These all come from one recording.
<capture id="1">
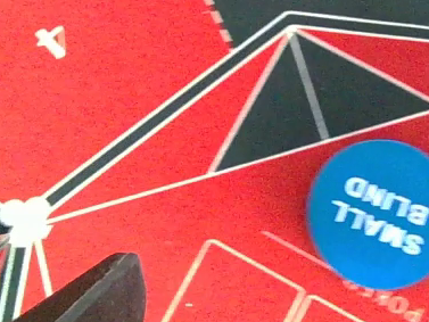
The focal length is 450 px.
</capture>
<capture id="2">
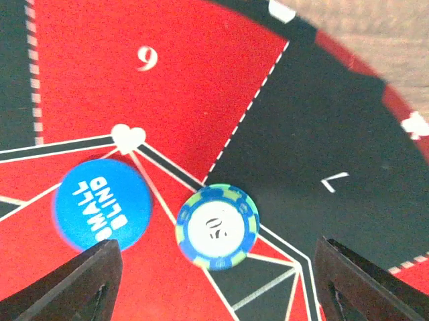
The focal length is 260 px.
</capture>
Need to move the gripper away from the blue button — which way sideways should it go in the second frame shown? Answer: right
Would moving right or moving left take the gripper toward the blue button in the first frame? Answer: right
